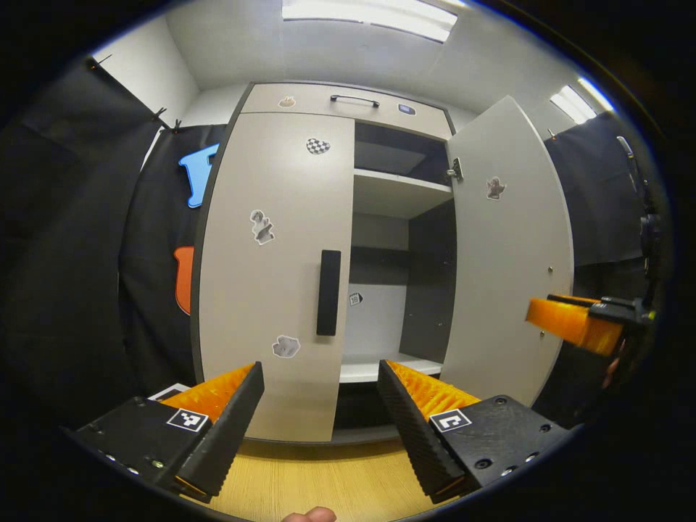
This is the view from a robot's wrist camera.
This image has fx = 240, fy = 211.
> Depth estimate for pixel (483, 252), please. Answer in cm. Roughly is fine. Leave out the unit.
37
> From this vantage point, how far off is pixel (204, 291), in cm? Roughly is fine. Leave out the unit.
32
> How far away does pixel (315, 430) sit from the point where this was shot, in cm? Roughly is fine. Leave out the unit.
34
> Please tell me the depth of pixel (475, 156) as seen from the camera. Answer in cm. Roughly is fine. Leave out the unit.
36
